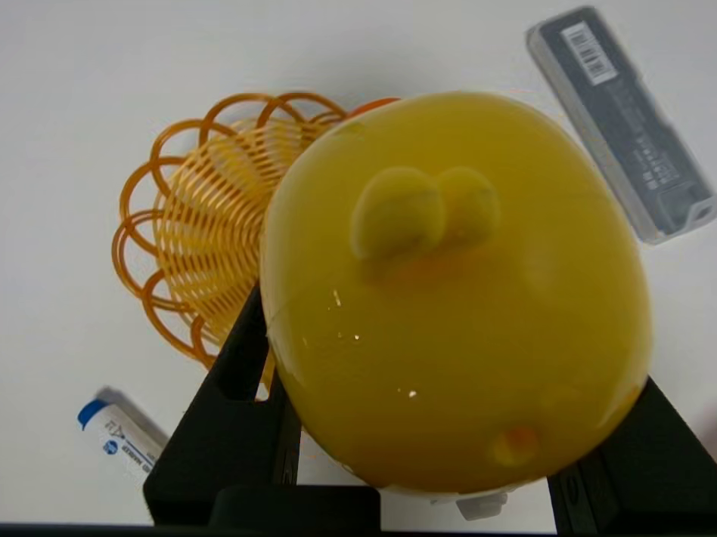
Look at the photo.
the point at (703, 168) depth (mm) ... 243
the point at (568, 359) camera depth (mm) ... 69
the point at (420, 129) z distance from camera (mm) ... 81
camera-to-point at (203, 412) distance (mm) ... 84
